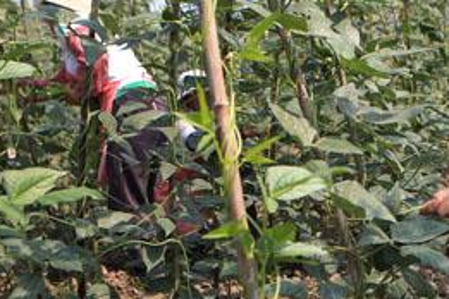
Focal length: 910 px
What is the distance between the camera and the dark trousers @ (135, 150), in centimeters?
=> 343.6
